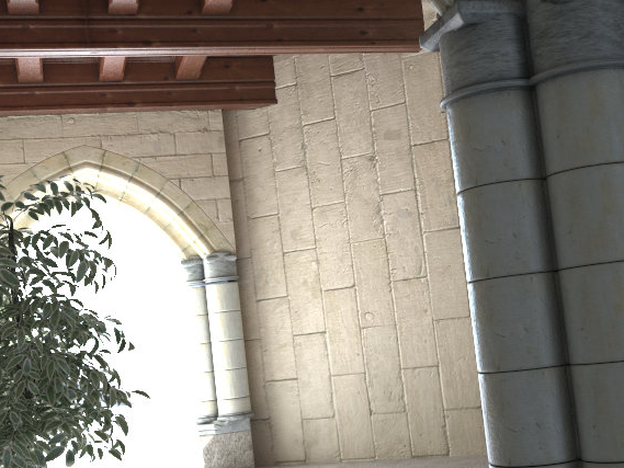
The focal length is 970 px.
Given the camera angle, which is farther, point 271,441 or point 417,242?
point 271,441

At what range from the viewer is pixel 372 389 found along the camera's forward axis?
24.6 feet

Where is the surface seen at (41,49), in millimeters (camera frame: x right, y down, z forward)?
(-1659, -1130, 6187)

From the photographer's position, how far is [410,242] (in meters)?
7.40

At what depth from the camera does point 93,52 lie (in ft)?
20.7

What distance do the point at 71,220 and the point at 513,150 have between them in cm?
766

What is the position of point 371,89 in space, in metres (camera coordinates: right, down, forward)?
(0.47, -1.13, 7.63)

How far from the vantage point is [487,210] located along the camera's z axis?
238 centimetres

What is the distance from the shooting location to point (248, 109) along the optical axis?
815 cm

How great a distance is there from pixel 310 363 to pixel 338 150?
171 centimetres

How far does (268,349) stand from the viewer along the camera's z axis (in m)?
8.00

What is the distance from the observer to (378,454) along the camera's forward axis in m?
7.45

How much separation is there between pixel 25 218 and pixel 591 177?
619 centimetres

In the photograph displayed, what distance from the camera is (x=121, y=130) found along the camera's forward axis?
7857 millimetres

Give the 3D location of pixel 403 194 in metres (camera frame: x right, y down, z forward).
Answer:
(0.70, -0.30, 7.45)

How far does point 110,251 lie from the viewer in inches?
376

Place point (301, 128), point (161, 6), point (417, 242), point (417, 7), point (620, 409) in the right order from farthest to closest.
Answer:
point (301, 128), point (417, 242), point (417, 7), point (161, 6), point (620, 409)

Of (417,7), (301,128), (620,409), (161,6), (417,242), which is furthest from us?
(301,128)

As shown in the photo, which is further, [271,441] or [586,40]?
[271,441]

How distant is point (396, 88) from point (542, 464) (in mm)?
5497

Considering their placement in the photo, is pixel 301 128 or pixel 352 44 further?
pixel 301 128

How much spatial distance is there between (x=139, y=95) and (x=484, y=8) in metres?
5.71

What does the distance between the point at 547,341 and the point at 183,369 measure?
7545mm
